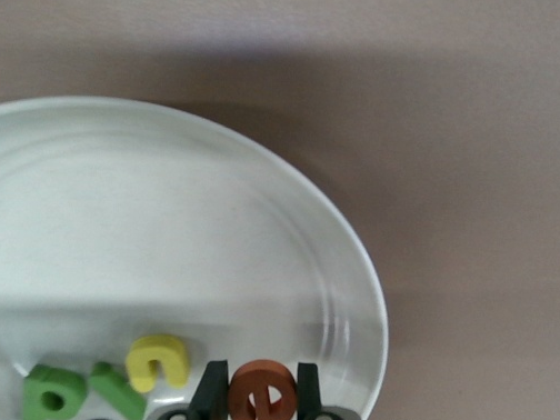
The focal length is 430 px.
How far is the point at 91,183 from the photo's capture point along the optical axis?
0.515ft

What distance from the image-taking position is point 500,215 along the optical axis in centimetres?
17.2

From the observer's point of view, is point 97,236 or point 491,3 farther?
point 97,236

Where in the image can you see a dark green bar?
(117,392)

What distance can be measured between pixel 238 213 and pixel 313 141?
3.9 cm

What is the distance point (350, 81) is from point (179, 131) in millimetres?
61

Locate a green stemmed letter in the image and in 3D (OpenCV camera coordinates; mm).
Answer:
[52,395], at (-101, 82, 188)

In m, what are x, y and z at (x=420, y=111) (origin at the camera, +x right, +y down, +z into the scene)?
(0.051, -0.036, 0.156)

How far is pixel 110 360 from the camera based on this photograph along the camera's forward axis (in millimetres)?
186

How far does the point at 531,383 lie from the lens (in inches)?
8.07

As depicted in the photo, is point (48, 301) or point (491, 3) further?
point (48, 301)

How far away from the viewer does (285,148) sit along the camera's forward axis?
16.0cm

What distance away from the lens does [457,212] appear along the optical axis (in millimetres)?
171

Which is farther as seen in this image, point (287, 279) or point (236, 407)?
point (287, 279)

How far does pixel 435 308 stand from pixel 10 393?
19.2cm

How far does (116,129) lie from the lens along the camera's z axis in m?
0.145

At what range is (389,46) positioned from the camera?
14.8 centimetres

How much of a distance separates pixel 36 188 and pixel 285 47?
0.101 m

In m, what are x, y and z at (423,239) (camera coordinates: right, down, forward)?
(0.059, 0.012, 0.175)
